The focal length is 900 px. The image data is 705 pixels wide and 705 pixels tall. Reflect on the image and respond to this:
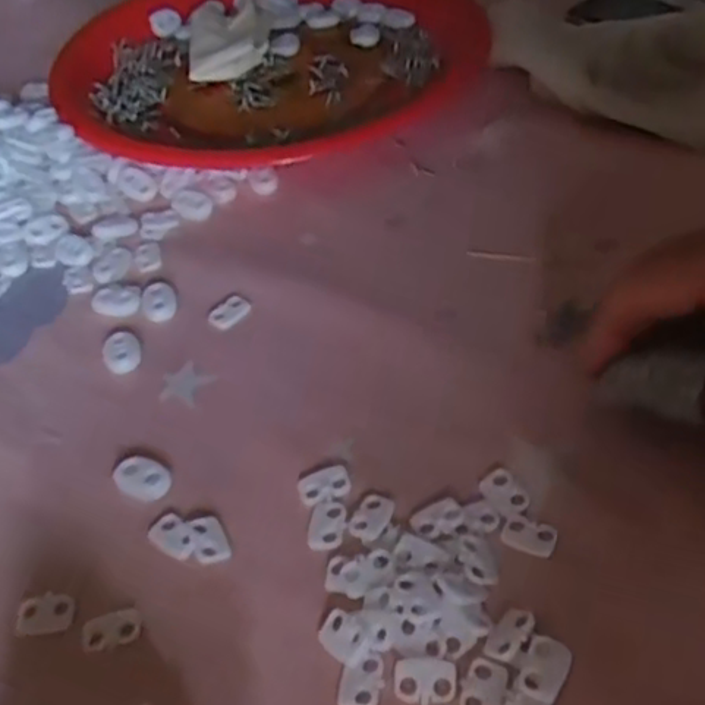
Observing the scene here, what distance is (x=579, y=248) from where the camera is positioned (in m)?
0.405

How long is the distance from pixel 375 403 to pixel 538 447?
0.066 meters

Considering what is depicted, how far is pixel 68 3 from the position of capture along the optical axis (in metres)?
0.649

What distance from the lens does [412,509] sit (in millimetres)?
317

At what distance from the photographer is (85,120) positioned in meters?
0.484

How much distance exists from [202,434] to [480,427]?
0.108m

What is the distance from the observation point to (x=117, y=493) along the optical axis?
33.8 cm

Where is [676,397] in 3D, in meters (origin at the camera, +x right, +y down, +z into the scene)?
(0.109, 0.015, 0.300)

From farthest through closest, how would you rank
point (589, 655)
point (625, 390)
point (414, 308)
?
1. point (414, 308)
2. point (625, 390)
3. point (589, 655)

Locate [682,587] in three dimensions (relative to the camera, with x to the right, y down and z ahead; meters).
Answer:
(0.105, 0.074, 0.284)

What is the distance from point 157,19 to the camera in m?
0.588

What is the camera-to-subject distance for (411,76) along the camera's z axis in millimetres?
533

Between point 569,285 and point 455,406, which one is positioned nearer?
point 455,406

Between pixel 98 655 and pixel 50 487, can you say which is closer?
pixel 98 655

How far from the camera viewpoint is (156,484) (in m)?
0.335

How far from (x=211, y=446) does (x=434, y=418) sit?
87mm

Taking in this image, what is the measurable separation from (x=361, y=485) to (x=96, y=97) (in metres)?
0.321

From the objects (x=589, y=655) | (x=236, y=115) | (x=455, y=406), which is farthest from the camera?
(x=236, y=115)

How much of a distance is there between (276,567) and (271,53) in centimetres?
36.0

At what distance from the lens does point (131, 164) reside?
0.470m

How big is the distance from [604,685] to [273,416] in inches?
6.20

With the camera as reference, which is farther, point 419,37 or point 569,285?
point 419,37

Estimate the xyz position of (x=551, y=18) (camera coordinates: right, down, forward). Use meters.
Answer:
(0.119, -0.200, 0.527)
